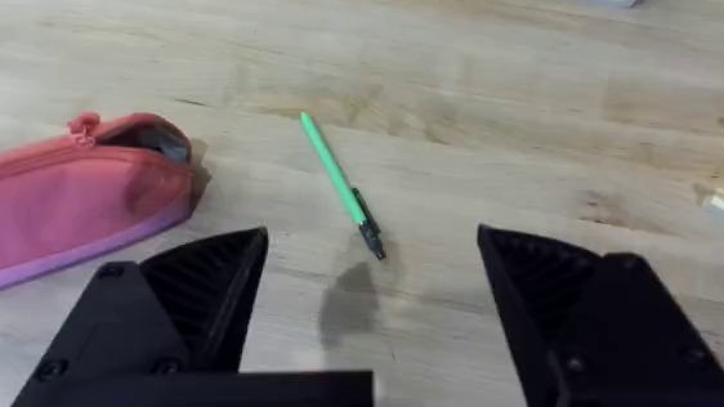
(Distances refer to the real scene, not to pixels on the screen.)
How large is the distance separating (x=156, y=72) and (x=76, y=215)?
0.524ft

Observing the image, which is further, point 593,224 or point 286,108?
point 286,108

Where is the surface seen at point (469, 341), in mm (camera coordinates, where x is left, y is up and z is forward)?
(-84, -109, 370)

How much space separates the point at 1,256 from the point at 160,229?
4.50 inches

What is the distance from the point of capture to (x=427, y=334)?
14.71 inches

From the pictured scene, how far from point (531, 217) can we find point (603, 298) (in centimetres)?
27.6

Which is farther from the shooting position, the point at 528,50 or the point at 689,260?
the point at 528,50

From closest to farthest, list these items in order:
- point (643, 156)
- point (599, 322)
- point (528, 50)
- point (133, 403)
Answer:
point (133, 403), point (599, 322), point (643, 156), point (528, 50)

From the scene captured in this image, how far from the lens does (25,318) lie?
0.40m

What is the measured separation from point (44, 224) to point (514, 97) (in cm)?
39.2

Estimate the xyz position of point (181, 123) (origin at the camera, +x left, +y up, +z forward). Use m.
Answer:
(0.164, 0.073, 0.427)

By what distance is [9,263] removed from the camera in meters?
0.37

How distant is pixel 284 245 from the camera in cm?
39.7

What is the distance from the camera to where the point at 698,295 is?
1.204 feet

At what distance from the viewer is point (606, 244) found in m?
0.38

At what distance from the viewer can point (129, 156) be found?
0.33 metres

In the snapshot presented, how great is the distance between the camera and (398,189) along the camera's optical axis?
0.40 metres

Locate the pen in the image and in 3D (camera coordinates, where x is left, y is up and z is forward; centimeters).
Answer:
(339,182), at (1.9, 1.8, 39.7)
